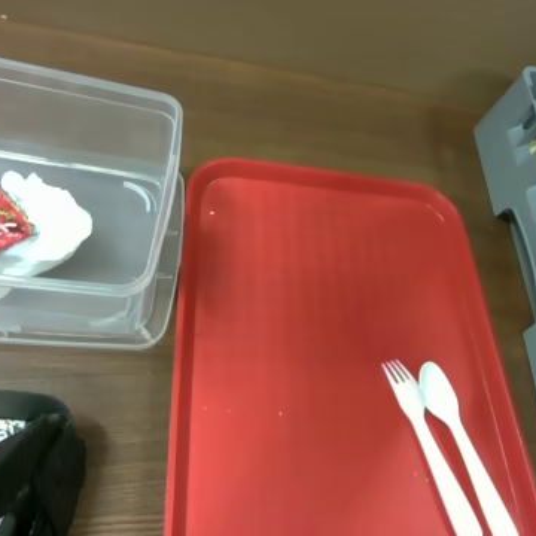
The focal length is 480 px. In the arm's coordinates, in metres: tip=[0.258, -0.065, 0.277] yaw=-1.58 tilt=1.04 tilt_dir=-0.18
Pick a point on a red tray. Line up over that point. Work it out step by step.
Red tray: pixel (332, 280)
Going straight down, the gripper lands at: (196, 532)
Error right in the image ~ 0.101 m
Error up in the image ~ 0.217 m
Image right, in the arm's axes = (cos(yaw), sin(yaw)) = (cos(-1.58), sin(-1.58)) = (-0.009, -1.000)
Image up, in the arm's axes = (-sin(yaw), cos(yaw)) = (1.000, -0.009)
Move = error right * image right + error up * image up = 0.101 * (-0.009, -1.000) + 0.217 * (1.000, -0.009) = (0.216, -0.103) m
New position = tip + move = (0.258, -0.065) + (0.216, -0.103) = (0.474, -0.168) m
Distance to move = sqrt(0.216**2 + (-0.103)**2) = 0.239 m
Lined up before the move (within 0.02 m)? 0.239 >= 0.02, so no
